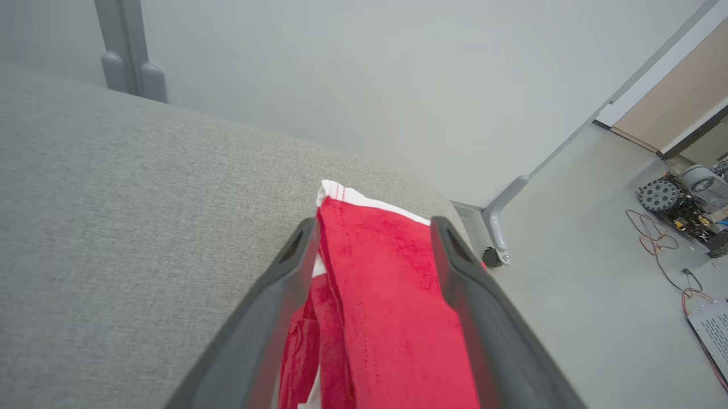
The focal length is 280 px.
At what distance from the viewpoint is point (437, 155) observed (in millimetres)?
746

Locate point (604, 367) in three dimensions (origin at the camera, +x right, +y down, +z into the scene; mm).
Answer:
(753, 509, 836)

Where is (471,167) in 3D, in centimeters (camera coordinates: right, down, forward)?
(30.5, -10.2, 78.5)

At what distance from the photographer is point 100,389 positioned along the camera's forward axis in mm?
142

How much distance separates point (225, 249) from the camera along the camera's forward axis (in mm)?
218

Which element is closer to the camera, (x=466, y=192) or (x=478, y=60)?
(x=478, y=60)

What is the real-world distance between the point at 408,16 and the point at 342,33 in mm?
122

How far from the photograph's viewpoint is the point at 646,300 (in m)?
1.129

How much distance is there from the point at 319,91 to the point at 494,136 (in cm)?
44.5

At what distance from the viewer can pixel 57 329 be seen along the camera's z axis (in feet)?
0.488

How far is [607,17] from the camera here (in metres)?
0.506

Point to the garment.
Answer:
[380, 295]

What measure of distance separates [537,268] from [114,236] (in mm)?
1190

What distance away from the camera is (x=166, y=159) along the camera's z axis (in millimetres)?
252

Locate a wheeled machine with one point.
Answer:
(688, 199)

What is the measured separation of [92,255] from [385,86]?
1.806 ft

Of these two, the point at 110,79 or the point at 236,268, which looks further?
the point at 110,79

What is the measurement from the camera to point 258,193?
26.7 centimetres
